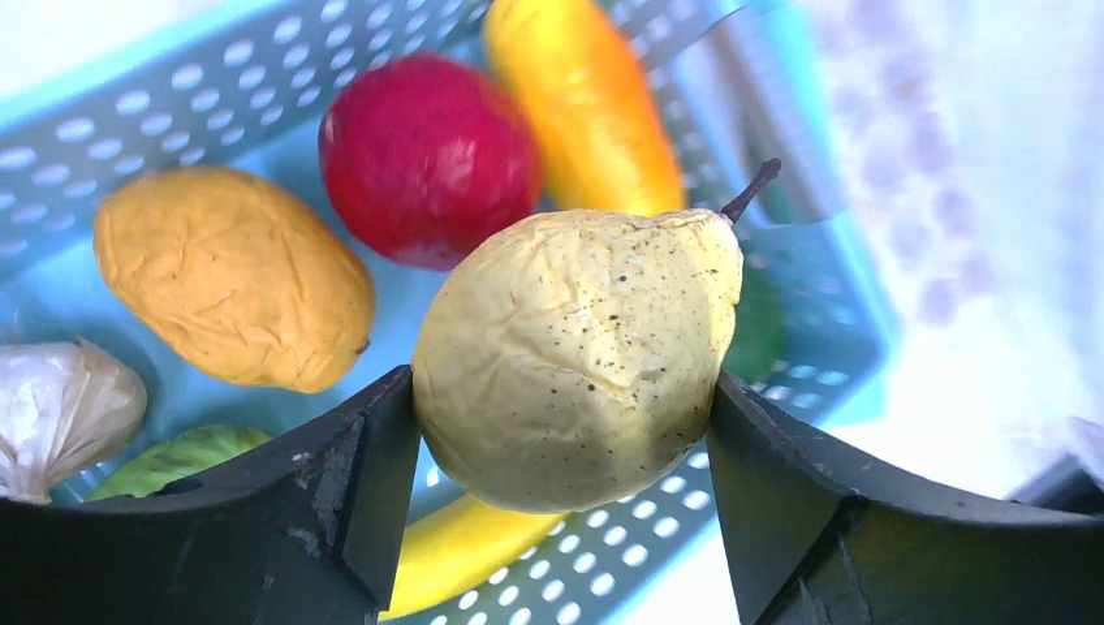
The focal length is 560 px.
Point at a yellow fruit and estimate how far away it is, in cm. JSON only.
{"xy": [228, 267], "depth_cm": 16.4}
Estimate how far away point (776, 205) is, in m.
0.219
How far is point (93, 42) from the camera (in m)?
0.201
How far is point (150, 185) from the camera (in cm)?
16.9
